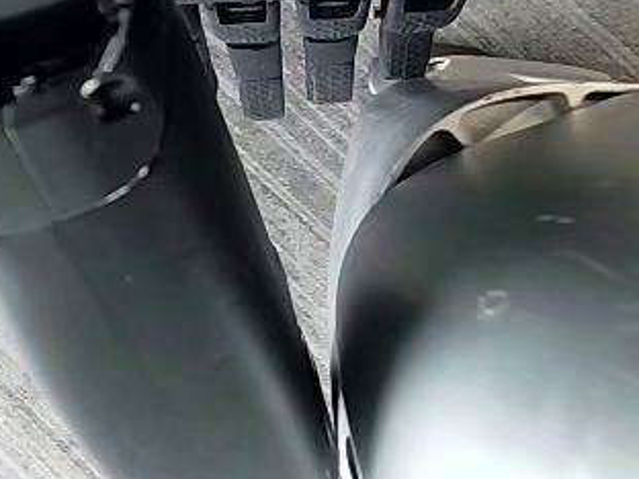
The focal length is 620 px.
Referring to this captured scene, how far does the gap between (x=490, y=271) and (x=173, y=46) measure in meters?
0.079

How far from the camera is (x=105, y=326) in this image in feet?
0.283

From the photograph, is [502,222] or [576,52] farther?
[576,52]

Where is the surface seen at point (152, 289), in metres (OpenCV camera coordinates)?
(-0.023, 0.007, 0.085)

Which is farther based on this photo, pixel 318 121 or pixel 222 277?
pixel 318 121

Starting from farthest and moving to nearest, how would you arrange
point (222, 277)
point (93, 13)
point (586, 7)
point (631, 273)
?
1. point (586, 7)
2. point (631, 273)
3. point (222, 277)
4. point (93, 13)

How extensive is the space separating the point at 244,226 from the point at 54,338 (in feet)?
0.104

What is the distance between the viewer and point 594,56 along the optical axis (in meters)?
0.599

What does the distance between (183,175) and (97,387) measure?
3.7 cm

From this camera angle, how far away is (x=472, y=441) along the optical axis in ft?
0.353

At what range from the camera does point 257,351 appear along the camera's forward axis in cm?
10.0

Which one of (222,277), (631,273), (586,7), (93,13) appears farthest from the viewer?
(586,7)

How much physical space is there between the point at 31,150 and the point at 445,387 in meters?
0.078

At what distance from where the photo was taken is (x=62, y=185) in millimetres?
73

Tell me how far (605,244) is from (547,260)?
0.010m

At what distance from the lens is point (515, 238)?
0.133 m

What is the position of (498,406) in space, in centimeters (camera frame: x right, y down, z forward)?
(2.8, 2.6, 10.8)

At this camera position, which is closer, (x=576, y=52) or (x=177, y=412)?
(x=177, y=412)

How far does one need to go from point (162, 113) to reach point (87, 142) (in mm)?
10

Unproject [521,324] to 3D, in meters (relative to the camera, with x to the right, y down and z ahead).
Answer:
(0.034, 0.014, 0.116)

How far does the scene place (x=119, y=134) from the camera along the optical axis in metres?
0.073

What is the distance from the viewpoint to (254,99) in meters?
0.201

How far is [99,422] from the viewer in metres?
0.099
